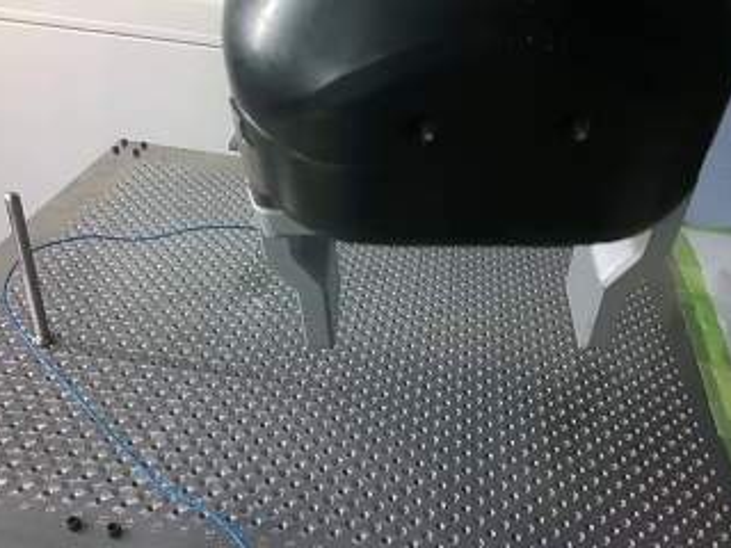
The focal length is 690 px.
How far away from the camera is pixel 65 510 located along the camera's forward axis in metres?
0.526

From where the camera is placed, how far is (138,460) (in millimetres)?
568

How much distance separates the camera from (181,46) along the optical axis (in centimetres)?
149.1

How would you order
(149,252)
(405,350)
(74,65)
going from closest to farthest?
(405,350) → (149,252) → (74,65)

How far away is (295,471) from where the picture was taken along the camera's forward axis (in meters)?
0.572

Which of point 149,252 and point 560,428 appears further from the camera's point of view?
point 149,252

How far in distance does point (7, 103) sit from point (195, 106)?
1.394ft

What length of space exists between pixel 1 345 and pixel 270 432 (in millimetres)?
279

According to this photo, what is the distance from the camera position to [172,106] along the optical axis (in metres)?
1.562

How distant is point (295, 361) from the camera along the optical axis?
0.689 m

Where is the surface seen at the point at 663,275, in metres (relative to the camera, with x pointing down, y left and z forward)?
(0.001, -0.388, 0.886)

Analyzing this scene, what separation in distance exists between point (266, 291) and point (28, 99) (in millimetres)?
1102

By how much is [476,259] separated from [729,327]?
12.31 inches

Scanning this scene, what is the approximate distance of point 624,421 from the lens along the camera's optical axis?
25.59 inches

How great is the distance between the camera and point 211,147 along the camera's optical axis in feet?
5.256

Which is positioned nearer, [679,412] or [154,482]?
[154,482]

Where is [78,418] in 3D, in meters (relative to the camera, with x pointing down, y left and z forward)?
(0.124, 0.243, 0.605)

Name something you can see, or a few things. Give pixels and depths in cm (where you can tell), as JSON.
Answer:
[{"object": "upright post", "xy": [26, 268], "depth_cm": 63.8}, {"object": "cable", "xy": [101, 418]}]
